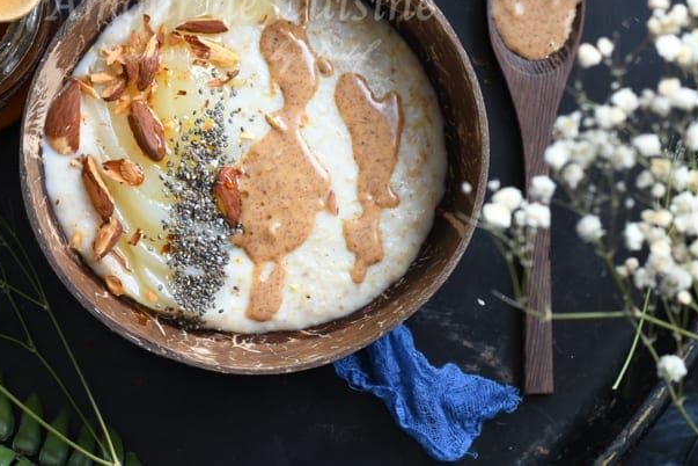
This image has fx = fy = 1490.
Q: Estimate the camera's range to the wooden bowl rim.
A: Roughly 18.6 in.
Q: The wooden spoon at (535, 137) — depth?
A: Roughly 19.2 in.
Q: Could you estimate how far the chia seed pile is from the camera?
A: Roughly 18.3 in.
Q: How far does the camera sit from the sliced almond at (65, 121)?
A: Roughly 18.2 in.
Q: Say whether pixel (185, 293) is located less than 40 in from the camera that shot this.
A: Yes.
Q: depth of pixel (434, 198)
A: Roughly 18.6 in.
